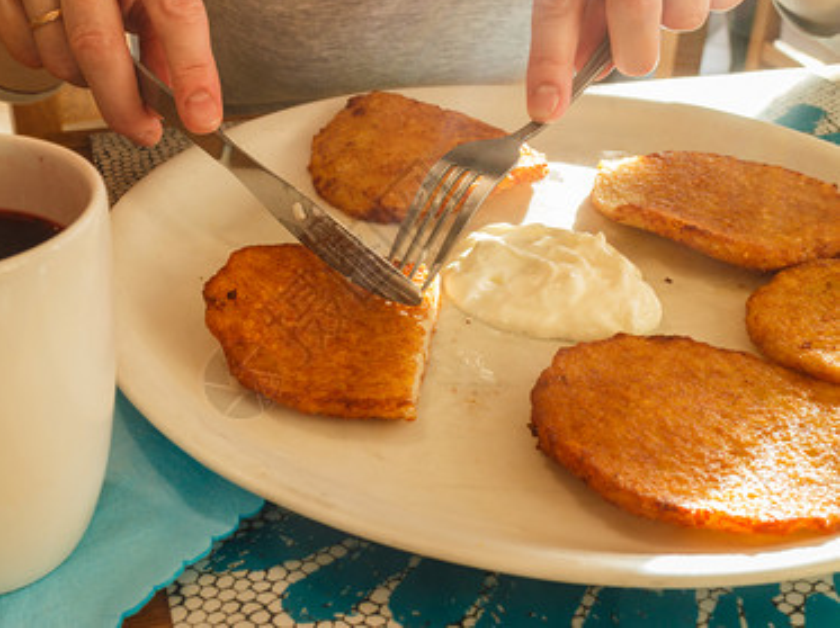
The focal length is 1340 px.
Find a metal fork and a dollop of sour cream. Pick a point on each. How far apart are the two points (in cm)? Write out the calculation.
Metal fork: at (467, 187), depth: about 54.7 cm
Dollop of sour cream: at (550, 284), depth: about 52.9 cm
Offset across the image: about 5.0 cm
Depth offset = 54.7 - 52.9 = 1.8 cm
Distance = sqrt(offset across the image^2 + depth offset^2) = sqrt(5.0^2 + 1.8^2) = 5.3 cm
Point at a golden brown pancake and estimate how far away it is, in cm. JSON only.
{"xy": [395, 154], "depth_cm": 61.1}
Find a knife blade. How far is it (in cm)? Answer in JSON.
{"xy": [289, 203], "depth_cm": 50.0}
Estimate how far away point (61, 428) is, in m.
0.395
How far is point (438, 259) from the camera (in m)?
0.527
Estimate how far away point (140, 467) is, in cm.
44.9
